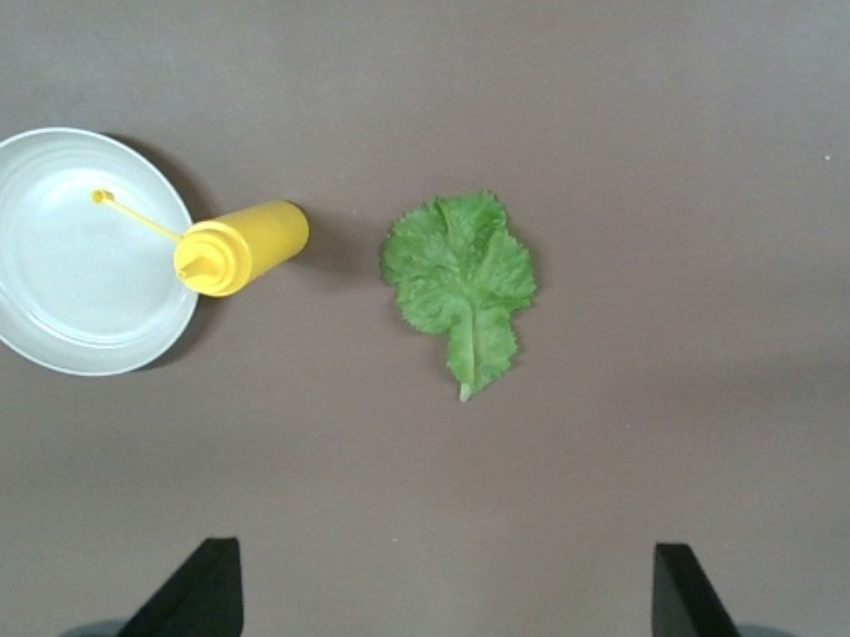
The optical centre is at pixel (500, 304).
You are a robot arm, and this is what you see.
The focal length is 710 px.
how far away is the green lettuce leaf from the gripper's fingertips in x, y and z? use metres and camera axes x right, y down, z forward, measuring from the fingertips.
(-0.021, -0.079, 0.398)
Tell me where the yellow squeeze bottle is, measured from the fingertips: x, y, z in metres, camera axes x right, y down, z forward.
(-0.148, -0.093, 0.265)
